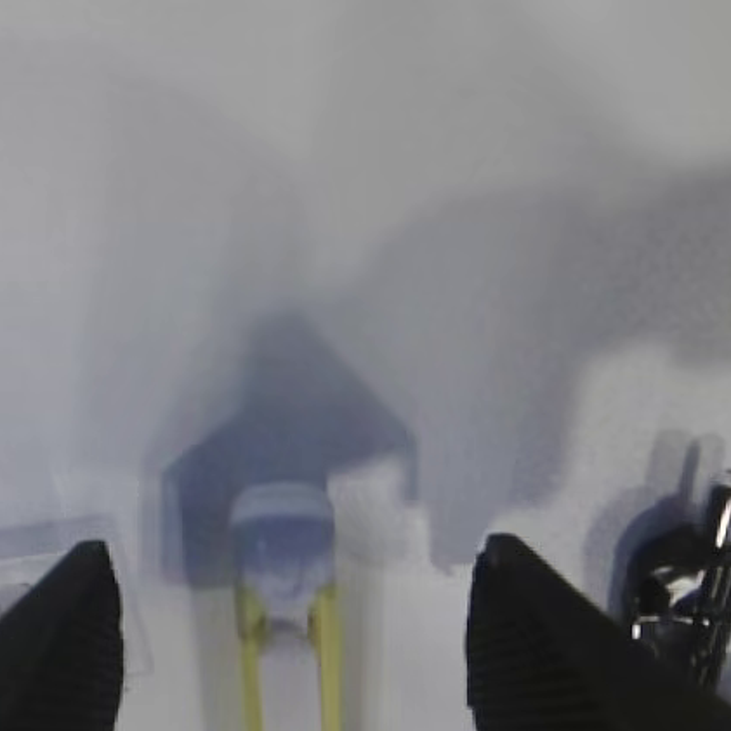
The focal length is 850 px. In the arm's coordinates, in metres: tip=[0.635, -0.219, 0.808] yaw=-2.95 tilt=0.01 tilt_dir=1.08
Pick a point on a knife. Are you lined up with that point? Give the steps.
Knife: at (290, 697)
Where the gripper would land: (288, 563)
Offset right in the image: about 0.001 m
Offset up in the image: about -0.022 m
Image right, in the arm's axes = (cos(yaw), sin(yaw)) = (cos(-2.95), sin(-2.95)) = (-0.982, -0.190)
Image up, in the arm's axes = (-sin(yaw), cos(yaw)) = (0.190, -0.982)
Move = offset right * image right + offset up * image up = 0.001 * (-0.982, -0.190) + (-0.022) * (0.190, -0.982) = (-0.005, 0.021) m
Target = tip + move = (0.635, -0.219) + (-0.005, 0.021) = (0.630, -0.198) m
Length of the move = sqrt((-0.005)^2 + 0.021^2) = 0.022 m
Lined up (within 0.02 m)? 0.022 >= 0.02, so no
